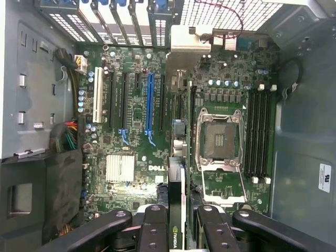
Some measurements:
### need distance the open CPU socket seen at [217, 141] to the spot at pixel [227, 57]
Answer in a sentence.
The open CPU socket seen at [217, 141] and the spot at pixel [227, 57] sit about 13.9 cm from each other.

### In three-dimensional space, how far apart are the spot at pixel [88, 56] and the spot at pixel [152, 224]? Answer in a sentence.
The Euclidean distance from the spot at pixel [88, 56] to the spot at pixel [152, 224] measures 31.0 cm.

### distance camera the spot at pixel [213, 123]
Answer in a sentence.
Looking through the camera, the spot at pixel [213, 123] is about 33.5 cm away.

### What is the Euclidean distance between the spot at pixel [229, 51] and the spot at pixel [335, 102]? Answer in a sentence.
The estimated distance from the spot at pixel [335, 102] to the spot at pixel [229, 51] is 17.1 cm.

### Between the spot at pixel [213, 123] and the spot at pixel [20, 178], what's the distance? Answer in a sentence.
As the crow flies, the spot at pixel [213, 123] to the spot at pixel [20, 178] is 26.2 cm.

